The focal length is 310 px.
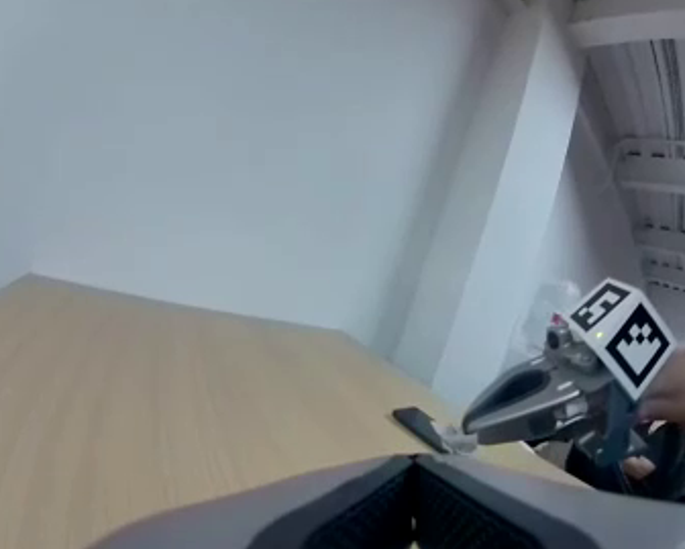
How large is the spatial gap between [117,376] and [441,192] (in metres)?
1.256

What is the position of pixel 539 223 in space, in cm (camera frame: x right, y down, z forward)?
(93.9, -27.0, 130.4)

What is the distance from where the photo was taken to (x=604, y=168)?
199.3cm

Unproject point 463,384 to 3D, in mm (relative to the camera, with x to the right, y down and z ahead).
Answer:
(532, 489, 1238)

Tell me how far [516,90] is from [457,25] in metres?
0.397

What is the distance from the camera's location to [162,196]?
82.2 centimetres

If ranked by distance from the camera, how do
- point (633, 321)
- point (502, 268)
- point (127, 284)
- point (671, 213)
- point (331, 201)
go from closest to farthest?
1. point (633, 321)
2. point (127, 284)
3. point (331, 201)
4. point (502, 268)
5. point (671, 213)

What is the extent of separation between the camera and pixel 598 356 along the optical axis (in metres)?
0.178

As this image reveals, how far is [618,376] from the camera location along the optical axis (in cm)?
16.7

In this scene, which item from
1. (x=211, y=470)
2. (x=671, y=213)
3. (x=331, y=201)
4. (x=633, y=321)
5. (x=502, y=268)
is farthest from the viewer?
(x=671, y=213)

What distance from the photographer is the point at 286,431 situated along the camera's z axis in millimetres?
421

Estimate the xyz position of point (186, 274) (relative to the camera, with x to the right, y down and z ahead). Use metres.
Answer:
(-0.458, -0.006, 0.886)

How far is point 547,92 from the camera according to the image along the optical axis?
1170mm

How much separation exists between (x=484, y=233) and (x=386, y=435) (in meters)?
0.913

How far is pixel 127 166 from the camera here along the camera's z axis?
30.11 inches

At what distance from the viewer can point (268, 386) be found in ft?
1.791

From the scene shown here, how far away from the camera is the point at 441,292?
1.202 m

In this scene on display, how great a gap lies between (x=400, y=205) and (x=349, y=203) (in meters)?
0.225

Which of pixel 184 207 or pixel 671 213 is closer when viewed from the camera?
pixel 184 207

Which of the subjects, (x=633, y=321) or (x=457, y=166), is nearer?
(x=633, y=321)

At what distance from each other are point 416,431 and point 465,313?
2.506ft

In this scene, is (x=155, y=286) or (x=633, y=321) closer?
(x=633, y=321)

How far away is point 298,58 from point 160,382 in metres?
0.966
